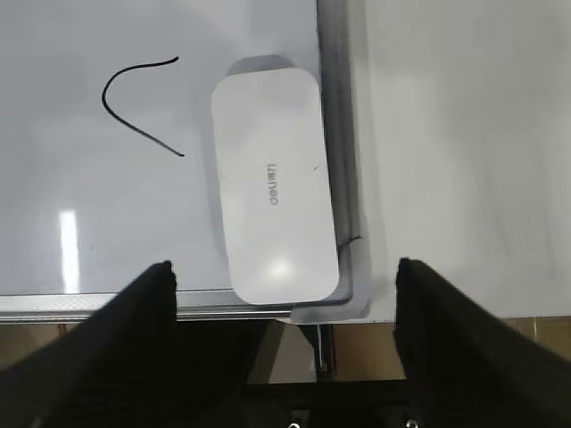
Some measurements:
Starting from the middle of the photo, should the arm slide right or left to avoid the blackboard at x=53, y=107?
1. right 2. left
=> 1.
Which way should the blackboard at x=53, y=107 slide to get farther from the centre of the photo, right or left?
1. right 2. left
=> 2.
